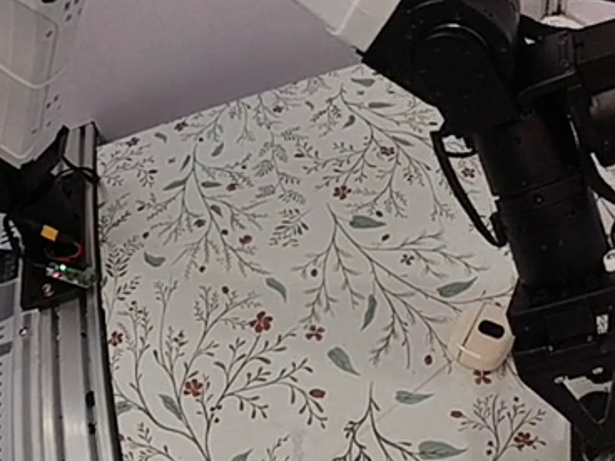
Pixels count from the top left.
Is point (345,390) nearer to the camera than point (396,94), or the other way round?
point (345,390)
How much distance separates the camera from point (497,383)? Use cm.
38.2
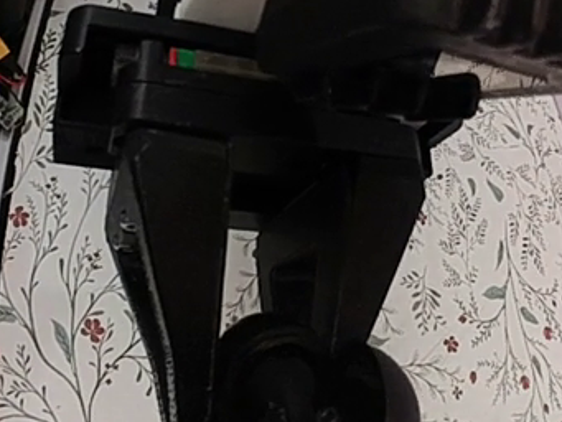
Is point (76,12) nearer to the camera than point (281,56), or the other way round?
point (281,56)
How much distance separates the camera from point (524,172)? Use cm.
65.9
